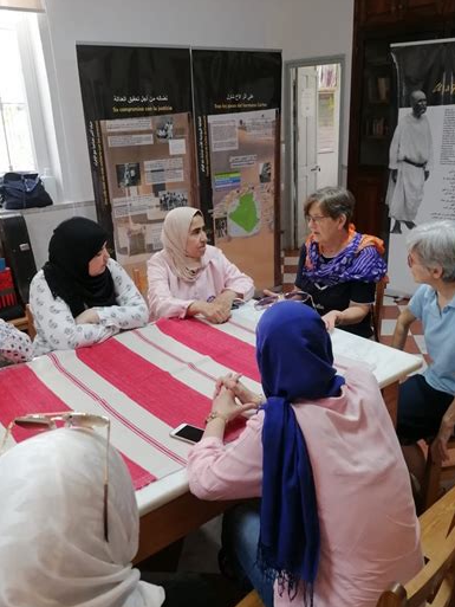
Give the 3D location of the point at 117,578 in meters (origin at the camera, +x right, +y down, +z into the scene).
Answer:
(-0.14, 0.36, 0.66)

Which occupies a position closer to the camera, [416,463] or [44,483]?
[44,483]

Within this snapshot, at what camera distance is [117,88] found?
10.4ft

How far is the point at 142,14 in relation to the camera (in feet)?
11.2

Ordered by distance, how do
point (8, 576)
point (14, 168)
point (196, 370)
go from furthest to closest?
point (14, 168), point (196, 370), point (8, 576)

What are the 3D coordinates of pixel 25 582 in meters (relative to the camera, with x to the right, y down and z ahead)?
(-0.23, 0.32, 0.59)

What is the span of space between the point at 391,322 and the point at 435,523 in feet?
8.46

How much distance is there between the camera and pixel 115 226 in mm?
3366

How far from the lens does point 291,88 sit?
208 inches

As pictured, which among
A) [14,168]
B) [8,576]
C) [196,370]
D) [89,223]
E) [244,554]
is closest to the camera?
[8,576]

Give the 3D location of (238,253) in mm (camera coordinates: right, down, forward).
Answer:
(87, -399, 4079)

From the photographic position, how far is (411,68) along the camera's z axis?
3.85 meters

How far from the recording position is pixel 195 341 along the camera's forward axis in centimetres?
183

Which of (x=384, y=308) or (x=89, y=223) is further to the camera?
(x=384, y=308)

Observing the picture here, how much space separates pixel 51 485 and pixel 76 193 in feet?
10.0

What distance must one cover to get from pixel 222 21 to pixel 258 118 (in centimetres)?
75

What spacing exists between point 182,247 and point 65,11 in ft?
6.32

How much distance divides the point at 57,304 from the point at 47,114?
193 cm

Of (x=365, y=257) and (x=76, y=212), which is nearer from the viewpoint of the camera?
(x=365, y=257)

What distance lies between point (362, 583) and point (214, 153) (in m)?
3.24

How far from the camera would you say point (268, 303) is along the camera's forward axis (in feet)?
7.03

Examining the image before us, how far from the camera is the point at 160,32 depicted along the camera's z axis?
3538 mm

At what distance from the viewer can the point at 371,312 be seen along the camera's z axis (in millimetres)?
2293
